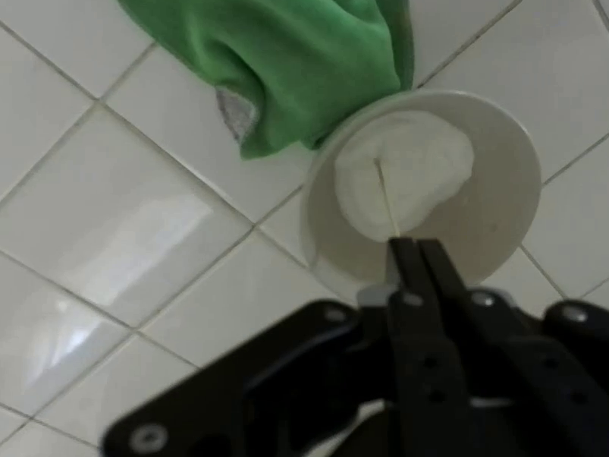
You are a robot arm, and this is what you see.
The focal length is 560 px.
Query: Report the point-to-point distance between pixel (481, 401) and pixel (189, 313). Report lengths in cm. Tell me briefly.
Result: ~29.5 cm
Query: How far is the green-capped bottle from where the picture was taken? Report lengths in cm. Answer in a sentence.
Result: I can't answer that: there isn't a green-capped bottle in the photo.
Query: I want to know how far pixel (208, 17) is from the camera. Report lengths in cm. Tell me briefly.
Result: Approximately 25.2 cm.
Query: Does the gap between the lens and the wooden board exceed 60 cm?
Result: No wooden board in view, so I can't say.
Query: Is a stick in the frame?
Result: Yes.
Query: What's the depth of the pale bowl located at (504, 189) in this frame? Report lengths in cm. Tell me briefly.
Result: Roughly 29.6 cm from the viewpoint.
